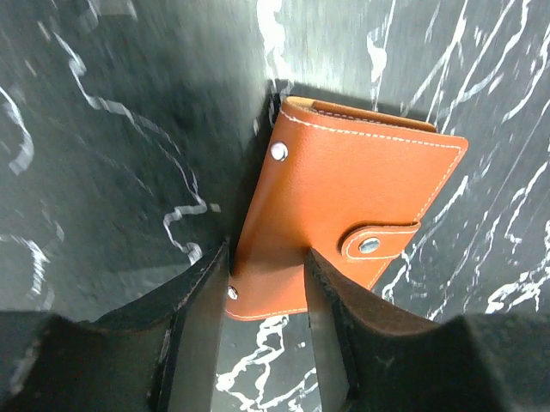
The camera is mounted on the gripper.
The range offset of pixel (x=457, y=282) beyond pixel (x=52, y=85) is 135 mm.
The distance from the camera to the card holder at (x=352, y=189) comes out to 126 mm.
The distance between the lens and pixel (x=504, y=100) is 140 mm.
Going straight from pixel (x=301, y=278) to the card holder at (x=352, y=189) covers 51 mm.
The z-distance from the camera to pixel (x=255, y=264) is 140 mm.
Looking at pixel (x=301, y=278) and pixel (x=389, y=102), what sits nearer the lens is pixel (x=389, y=102).
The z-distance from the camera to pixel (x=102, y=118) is 102 mm.
